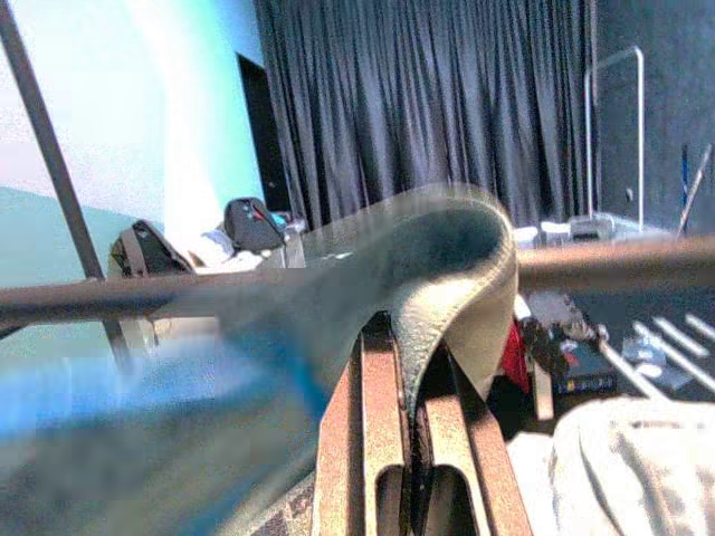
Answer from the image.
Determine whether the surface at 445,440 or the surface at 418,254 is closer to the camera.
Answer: The surface at 445,440.
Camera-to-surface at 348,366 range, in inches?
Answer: Approximately 3.2 inches.
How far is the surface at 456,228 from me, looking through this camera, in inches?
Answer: Approximately 4.0 inches.
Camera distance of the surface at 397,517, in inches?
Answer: Approximately 2.6 inches.
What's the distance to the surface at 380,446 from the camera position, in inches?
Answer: Approximately 2.6 inches.
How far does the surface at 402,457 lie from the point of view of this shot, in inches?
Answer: Approximately 2.5 inches.
